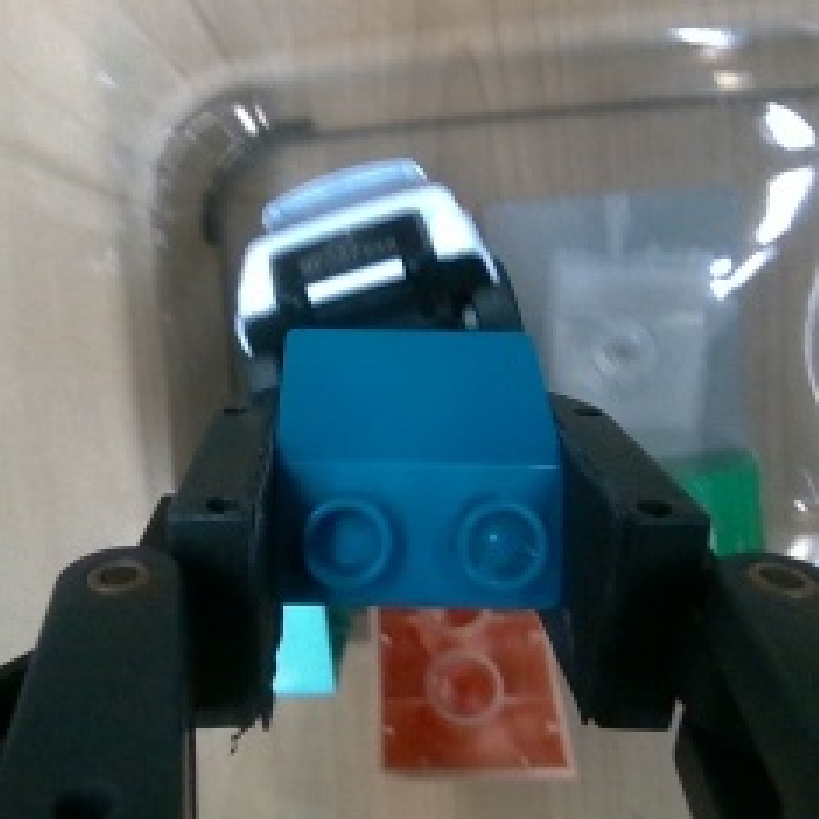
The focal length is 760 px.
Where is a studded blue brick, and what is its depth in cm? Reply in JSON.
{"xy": [418, 446], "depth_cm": 8.7}
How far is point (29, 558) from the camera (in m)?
0.177
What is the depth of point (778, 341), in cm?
15.7
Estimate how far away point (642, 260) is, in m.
0.156
